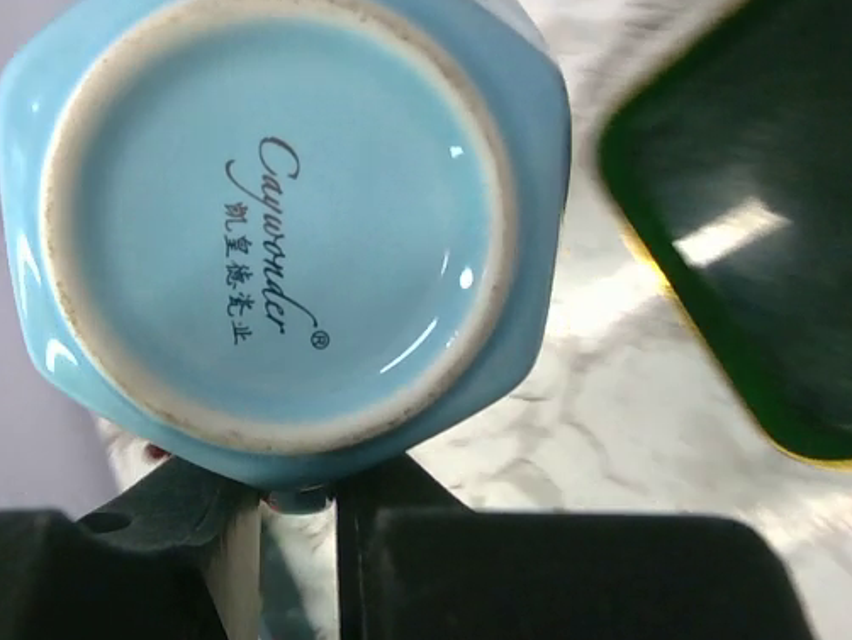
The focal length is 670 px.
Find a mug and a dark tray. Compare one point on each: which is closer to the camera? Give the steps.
Mug: at (285, 145), depth ≈ 7.9 cm
Dark tray: at (745, 140), depth ≈ 28.4 cm
Depths: 7.9 < 28.4
Closer to the camera: mug
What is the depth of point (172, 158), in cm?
7.7
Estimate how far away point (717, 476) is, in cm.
31.5
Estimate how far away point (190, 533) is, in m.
0.067
